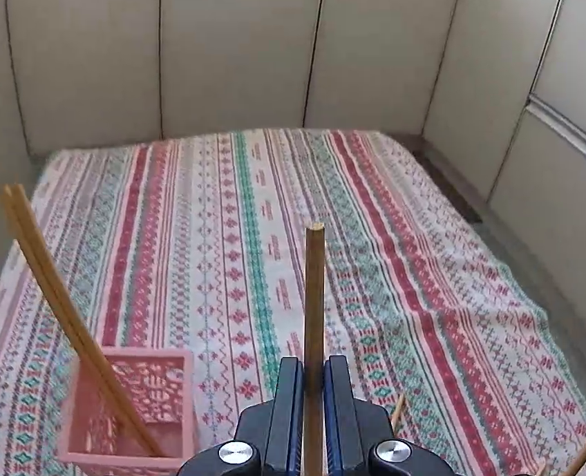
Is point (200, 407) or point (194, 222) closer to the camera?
point (200, 407)

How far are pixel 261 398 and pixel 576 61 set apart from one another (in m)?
0.87

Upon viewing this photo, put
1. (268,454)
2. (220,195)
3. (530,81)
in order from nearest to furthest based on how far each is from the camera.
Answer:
(268,454) < (220,195) < (530,81)

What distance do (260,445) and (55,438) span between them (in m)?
0.29

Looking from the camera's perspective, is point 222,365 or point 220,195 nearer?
point 222,365

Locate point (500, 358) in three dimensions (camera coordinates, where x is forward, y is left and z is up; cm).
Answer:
(38.6, -21.2, -12.2)

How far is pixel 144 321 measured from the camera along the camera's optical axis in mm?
390

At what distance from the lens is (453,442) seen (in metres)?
0.32

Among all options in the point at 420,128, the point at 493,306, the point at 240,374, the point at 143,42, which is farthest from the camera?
the point at 420,128

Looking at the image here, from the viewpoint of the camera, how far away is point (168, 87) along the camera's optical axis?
103.8 centimetres

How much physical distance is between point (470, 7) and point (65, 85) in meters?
1.10

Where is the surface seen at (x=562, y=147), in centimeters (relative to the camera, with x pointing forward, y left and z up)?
(77.6, -57.8, 20.4)

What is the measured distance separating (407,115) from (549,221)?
1.948 feet

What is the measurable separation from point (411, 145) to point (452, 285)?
981 mm

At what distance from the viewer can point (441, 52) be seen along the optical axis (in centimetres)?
114.1

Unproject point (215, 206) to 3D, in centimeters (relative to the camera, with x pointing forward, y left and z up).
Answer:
(53.4, 9.9, 4.0)

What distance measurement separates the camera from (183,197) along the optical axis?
21.31 inches

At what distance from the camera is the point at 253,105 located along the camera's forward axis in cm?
113.5

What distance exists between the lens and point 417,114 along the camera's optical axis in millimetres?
1274

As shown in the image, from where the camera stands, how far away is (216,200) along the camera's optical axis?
1.788 ft

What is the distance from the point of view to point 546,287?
876 millimetres

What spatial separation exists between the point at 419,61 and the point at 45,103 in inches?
41.83

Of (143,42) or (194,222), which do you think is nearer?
(194,222)
